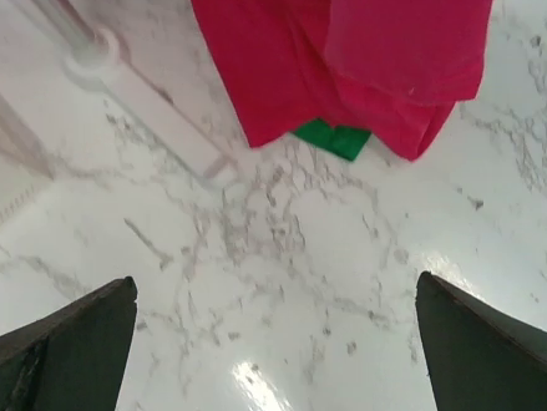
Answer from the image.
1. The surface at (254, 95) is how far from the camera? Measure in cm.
About 46.3 centimeters.
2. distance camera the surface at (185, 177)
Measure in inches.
About 18.3 inches.
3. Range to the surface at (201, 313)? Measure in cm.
About 43.9 centimeters.
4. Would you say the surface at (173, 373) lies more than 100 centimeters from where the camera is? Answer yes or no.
No.
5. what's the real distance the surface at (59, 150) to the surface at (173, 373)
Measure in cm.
About 24.2 centimeters.
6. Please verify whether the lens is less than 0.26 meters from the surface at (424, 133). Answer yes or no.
No.
